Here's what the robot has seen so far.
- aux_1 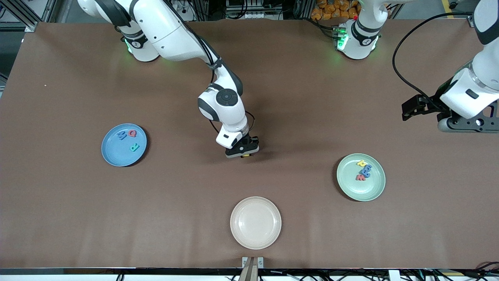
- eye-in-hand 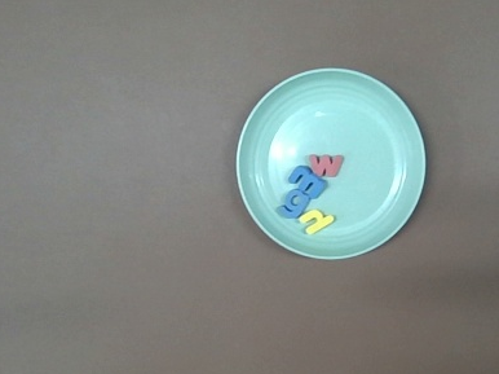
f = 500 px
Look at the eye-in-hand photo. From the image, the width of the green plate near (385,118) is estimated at 20.0 cm.
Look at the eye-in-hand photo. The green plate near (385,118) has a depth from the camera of 53.2 cm.
